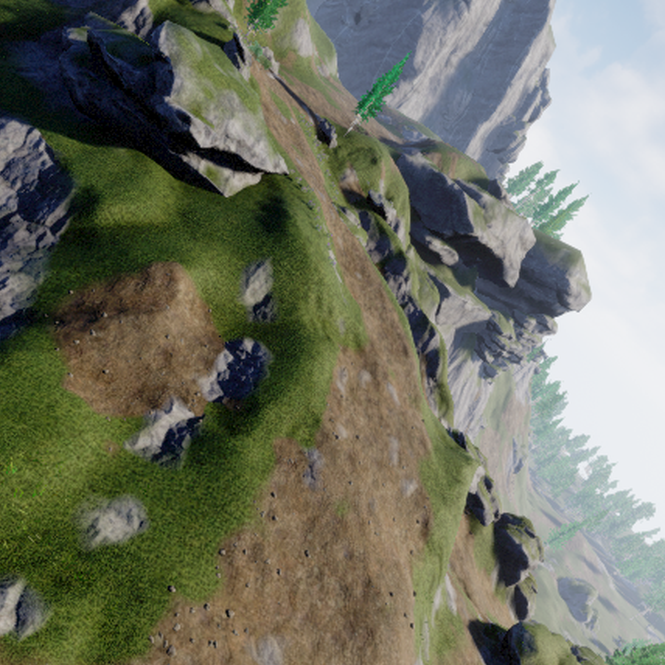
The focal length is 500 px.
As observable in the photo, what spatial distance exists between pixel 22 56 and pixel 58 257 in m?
20.4

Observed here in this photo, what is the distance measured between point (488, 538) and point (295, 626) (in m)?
35.7

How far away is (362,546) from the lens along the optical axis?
80.7ft

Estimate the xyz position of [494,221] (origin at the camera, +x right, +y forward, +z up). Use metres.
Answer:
(22.52, 76.09, 15.47)

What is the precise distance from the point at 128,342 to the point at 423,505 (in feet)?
66.1

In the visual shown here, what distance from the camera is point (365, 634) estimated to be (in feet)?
70.3

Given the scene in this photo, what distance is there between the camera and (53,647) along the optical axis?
12923 millimetres

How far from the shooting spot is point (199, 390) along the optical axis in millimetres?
25606

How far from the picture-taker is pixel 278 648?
1847cm

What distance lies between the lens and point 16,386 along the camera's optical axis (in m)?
18.7

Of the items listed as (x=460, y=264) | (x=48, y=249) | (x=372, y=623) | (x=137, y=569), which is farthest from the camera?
(x=460, y=264)

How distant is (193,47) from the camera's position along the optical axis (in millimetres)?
32391

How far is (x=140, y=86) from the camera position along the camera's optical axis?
32.0 meters

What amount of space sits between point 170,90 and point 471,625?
4129cm

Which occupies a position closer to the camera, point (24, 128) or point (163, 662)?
point (163, 662)

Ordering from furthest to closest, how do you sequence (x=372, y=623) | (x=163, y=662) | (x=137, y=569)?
1. (x=372, y=623)
2. (x=137, y=569)
3. (x=163, y=662)

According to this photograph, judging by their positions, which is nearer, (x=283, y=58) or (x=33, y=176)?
(x=33, y=176)

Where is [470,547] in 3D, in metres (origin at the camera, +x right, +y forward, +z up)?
(12.81, 47.75, -20.59)

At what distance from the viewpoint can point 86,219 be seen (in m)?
28.2

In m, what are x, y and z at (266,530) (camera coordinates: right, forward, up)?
(-3.01, 21.45, -8.92)

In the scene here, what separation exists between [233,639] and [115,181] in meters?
26.4

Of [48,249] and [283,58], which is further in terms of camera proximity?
[283,58]

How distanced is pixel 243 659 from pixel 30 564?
27.2 ft
